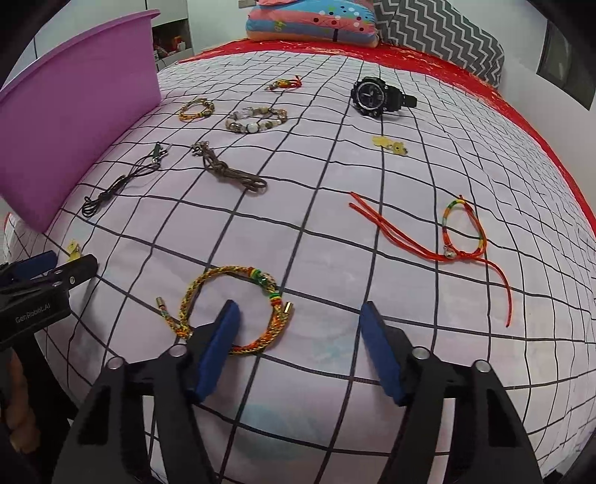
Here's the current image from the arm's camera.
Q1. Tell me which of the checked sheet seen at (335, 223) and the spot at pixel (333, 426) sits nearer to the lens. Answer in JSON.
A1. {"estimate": "spot at pixel (333, 426)"}

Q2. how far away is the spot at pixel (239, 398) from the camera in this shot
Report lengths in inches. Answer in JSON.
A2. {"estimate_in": 3.5}

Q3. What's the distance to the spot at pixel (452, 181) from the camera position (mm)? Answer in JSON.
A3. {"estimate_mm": 171}

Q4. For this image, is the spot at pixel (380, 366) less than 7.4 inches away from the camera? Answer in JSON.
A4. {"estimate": true}

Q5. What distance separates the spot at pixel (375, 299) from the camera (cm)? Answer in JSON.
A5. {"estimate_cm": 11.7}

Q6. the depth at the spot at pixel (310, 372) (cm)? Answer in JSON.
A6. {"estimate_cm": 9.8}

